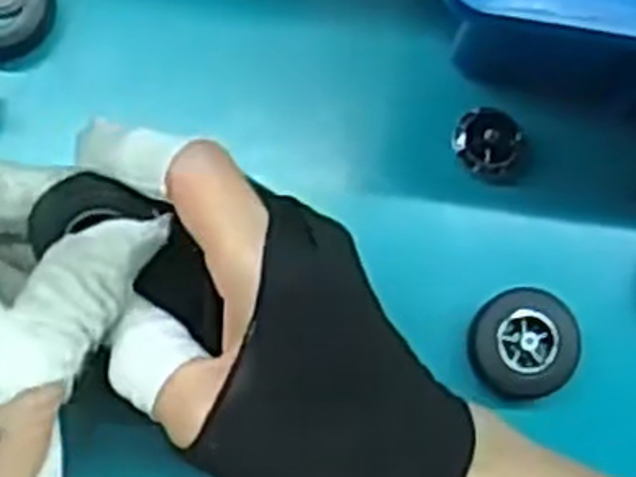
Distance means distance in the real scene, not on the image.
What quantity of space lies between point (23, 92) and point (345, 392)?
17.7cm

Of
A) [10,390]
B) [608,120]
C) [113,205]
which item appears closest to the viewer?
[10,390]

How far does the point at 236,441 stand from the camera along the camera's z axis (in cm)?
29.8

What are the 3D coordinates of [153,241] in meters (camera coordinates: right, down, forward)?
(-0.048, 0.001, 0.321)

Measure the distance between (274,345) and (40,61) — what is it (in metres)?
0.165

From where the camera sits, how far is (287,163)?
1.302 feet

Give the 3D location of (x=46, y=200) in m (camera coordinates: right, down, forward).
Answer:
(-0.080, -0.011, 0.328)

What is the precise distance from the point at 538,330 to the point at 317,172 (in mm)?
97

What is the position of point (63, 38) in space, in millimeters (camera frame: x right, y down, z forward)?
(-92, -72, 399)

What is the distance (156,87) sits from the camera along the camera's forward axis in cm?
39.9

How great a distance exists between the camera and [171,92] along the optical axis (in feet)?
1.310

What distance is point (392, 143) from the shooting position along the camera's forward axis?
400 millimetres

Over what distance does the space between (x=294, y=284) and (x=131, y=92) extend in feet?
0.455

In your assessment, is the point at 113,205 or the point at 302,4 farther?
the point at 302,4

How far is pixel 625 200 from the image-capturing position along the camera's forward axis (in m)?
0.393

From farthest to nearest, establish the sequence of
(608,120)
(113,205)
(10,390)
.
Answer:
(608,120)
(113,205)
(10,390)

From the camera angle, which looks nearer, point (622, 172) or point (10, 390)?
point (10, 390)

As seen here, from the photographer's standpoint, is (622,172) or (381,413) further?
(622,172)

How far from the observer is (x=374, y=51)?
0.405 m

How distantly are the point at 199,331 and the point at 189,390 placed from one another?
0.023 m

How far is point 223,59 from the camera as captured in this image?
402mm

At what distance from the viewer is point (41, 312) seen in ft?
1.024

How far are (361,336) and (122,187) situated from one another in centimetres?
8.3
